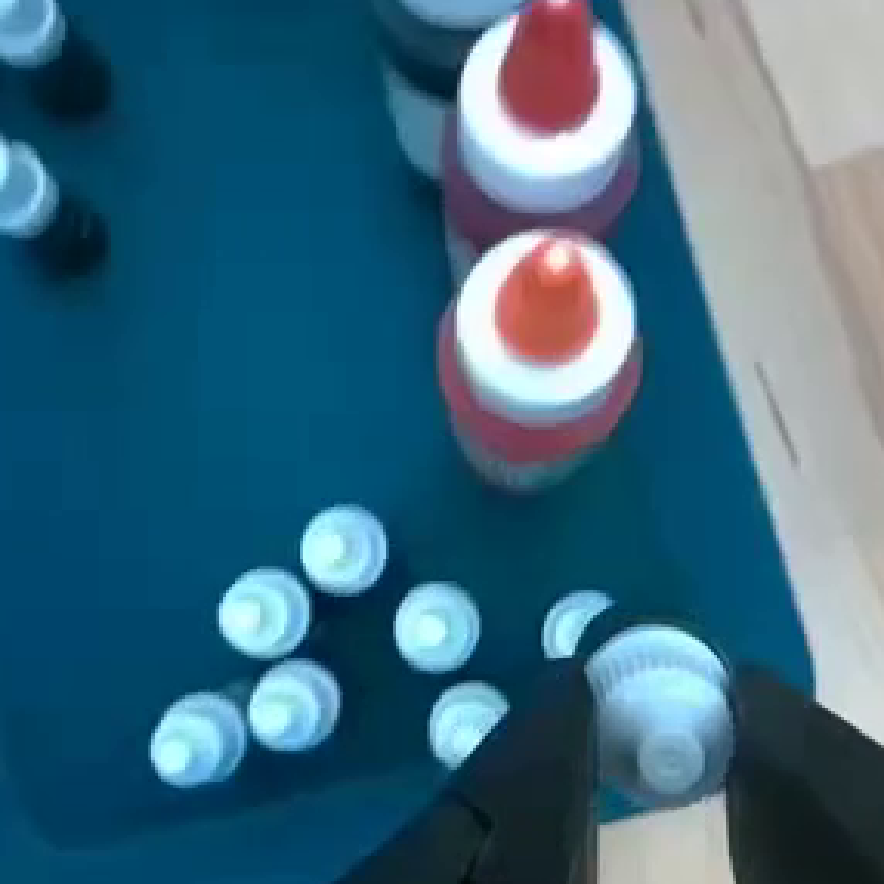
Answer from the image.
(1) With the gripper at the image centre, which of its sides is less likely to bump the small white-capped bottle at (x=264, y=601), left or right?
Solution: Right
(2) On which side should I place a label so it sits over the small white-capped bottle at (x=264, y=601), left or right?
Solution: Left
